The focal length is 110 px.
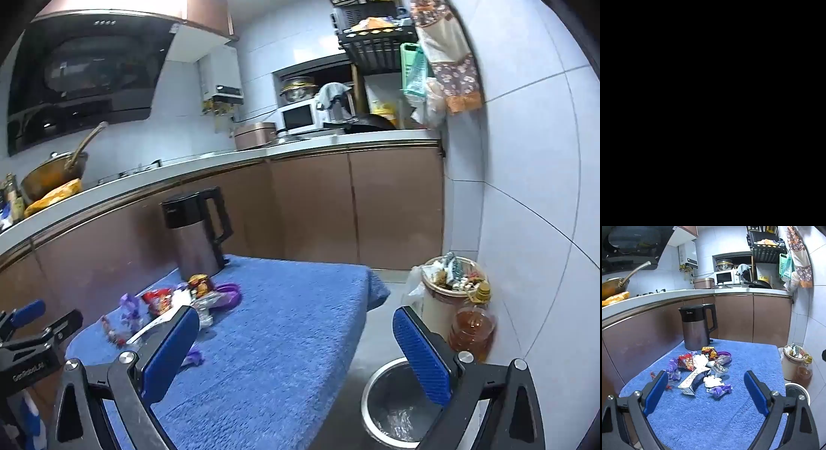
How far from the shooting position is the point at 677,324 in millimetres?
660

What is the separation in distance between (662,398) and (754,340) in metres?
1.183

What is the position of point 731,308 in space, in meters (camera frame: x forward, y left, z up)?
(1.195, -0.211, 0.352)

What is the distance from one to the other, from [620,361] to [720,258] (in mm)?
2078

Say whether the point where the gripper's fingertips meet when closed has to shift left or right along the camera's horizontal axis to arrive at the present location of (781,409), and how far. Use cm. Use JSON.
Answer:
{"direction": "right", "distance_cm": 5.8}

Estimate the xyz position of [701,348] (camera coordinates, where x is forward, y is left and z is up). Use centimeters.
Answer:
(59.4, 7.3, -6.2)

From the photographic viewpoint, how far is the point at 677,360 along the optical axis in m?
0.384

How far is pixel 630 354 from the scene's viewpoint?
0.357m

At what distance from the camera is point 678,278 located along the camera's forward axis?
1.348 meters

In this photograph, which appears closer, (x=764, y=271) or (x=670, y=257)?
(x=670, y=257)

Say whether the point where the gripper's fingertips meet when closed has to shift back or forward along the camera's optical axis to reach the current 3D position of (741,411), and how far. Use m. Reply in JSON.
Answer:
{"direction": "forward", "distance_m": 0.107}

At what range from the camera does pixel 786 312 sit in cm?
96.2

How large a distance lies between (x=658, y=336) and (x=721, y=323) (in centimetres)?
90.8

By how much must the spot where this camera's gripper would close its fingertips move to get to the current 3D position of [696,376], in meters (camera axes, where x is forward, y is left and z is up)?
(0.212, 0.048, -0.094)

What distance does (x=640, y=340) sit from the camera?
16.09 inches

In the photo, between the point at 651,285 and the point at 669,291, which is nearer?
the point at 669,291

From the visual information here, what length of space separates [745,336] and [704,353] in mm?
904

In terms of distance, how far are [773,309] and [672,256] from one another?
5.074ft

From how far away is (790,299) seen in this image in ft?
2.878

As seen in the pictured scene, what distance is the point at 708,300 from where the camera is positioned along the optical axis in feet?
3.559

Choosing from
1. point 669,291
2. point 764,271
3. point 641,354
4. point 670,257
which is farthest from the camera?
point 764,271

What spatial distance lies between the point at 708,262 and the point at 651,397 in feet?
6.621

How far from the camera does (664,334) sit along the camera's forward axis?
555 mm

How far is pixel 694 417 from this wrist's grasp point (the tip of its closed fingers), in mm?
210

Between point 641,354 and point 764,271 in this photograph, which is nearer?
point 641,354

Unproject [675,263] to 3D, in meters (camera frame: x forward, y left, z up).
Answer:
(1.222, 0.548, 1.130)

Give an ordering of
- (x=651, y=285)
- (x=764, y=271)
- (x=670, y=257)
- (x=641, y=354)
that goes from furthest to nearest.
(x=764, y=271)
(x=670, y=257)
(x=651, y=285)
(x=641, y=354)
